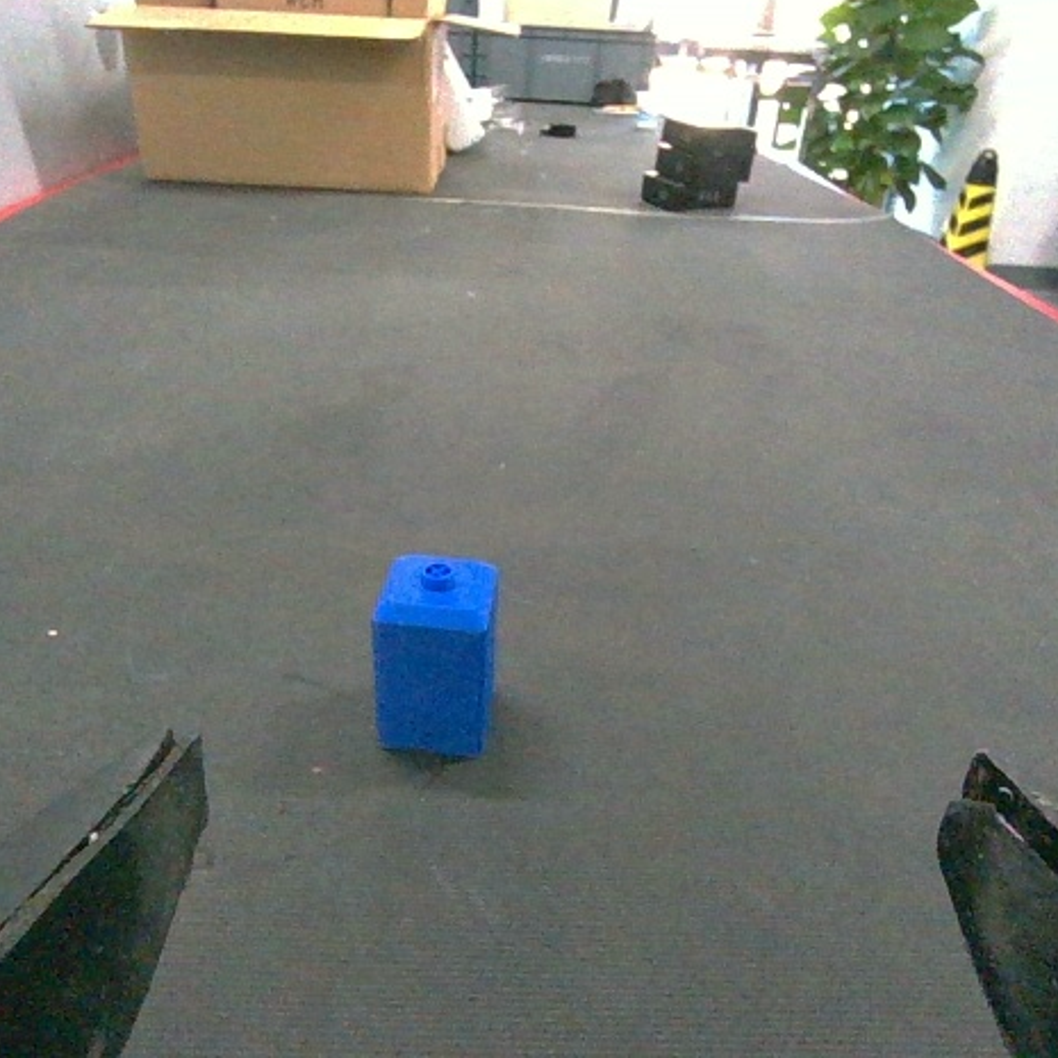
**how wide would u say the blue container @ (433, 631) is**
Best guess: 47 mm.

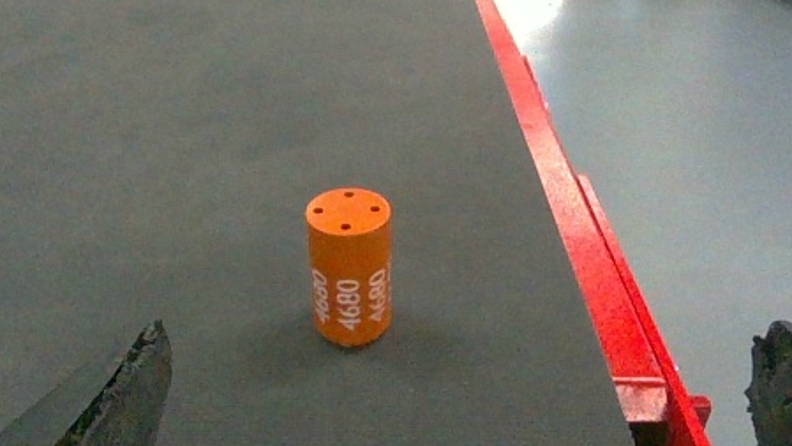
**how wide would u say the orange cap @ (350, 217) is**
Best guess: 42 mm.

